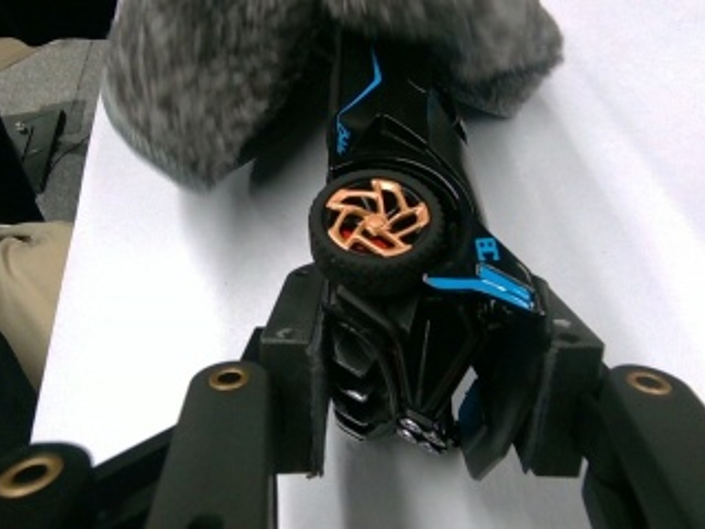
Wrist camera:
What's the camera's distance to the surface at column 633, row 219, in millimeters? 158 mm
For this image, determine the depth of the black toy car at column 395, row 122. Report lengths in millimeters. 96 mm
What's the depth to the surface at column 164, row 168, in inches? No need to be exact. 6 in
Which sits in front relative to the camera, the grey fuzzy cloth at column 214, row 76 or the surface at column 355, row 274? the surface at column 355, row 274
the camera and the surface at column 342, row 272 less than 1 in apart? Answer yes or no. no
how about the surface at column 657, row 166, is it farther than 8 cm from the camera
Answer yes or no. yes
